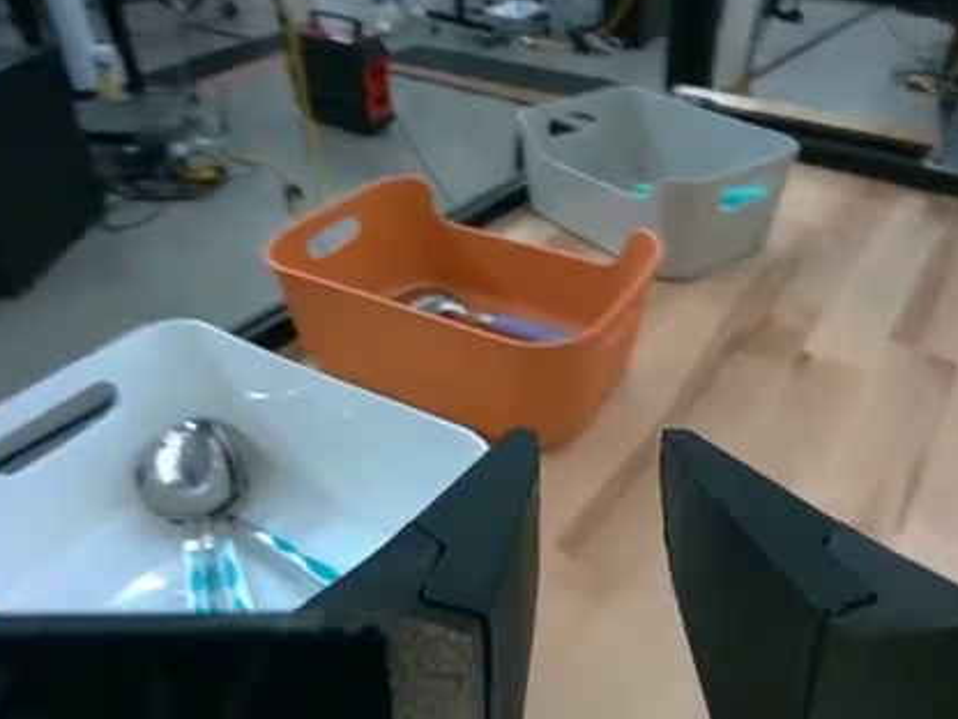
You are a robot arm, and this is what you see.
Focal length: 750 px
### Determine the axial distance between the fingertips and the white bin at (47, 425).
18.5 cm.

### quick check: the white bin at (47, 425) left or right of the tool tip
Left.

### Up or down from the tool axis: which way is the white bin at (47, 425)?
Down.

